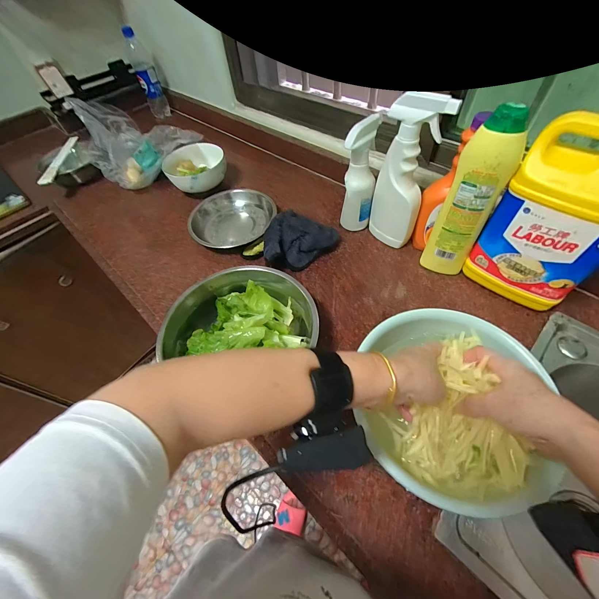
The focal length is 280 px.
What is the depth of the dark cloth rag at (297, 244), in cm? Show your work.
Opposite edges: (263, 240), (340, 240)
Physical size ≈ 15.1 cm
Size in the image = 340 − 263 = 77 px
Depth = focal length × physical size / size in the image = 280 × 15.1 / 77 = 54.9 cm
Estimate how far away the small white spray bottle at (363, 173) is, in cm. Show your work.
Opposite edges: (366, 117), (352, 232)
Physical size ≈ 21.7 cm
Size in the image = √((366 − 352)² + (232 − 117)²) = 116 px
Depth = focal length × physical size / size in the image = 280 × 21.7 / 116 = 52.4 cm
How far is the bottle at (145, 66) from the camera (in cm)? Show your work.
Opposite edges: (125, 25), (166, 117)
Physical size ≈ 32.6 cm
Size in the image = √((166 − 125)² + (117 − 25)²) = 101 px
Depth = focal length × physical size / size in the image = 280 × 32.6 / 101 = 90.4 cm
